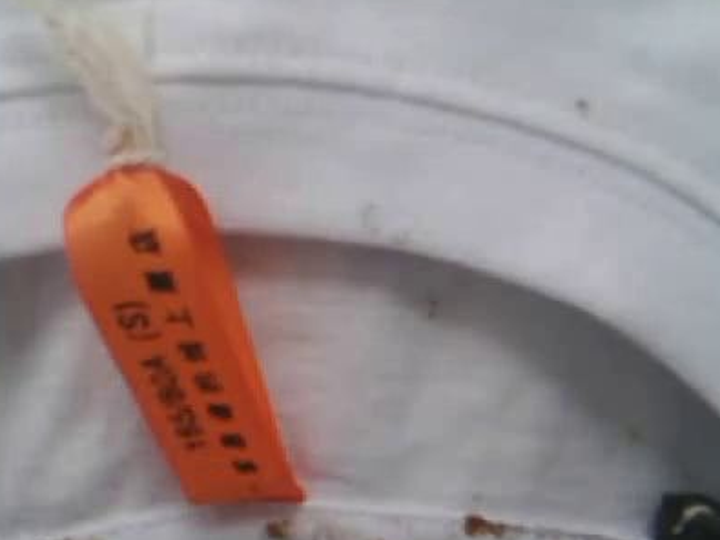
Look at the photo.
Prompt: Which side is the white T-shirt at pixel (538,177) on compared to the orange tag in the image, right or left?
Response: right

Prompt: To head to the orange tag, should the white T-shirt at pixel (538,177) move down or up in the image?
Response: down

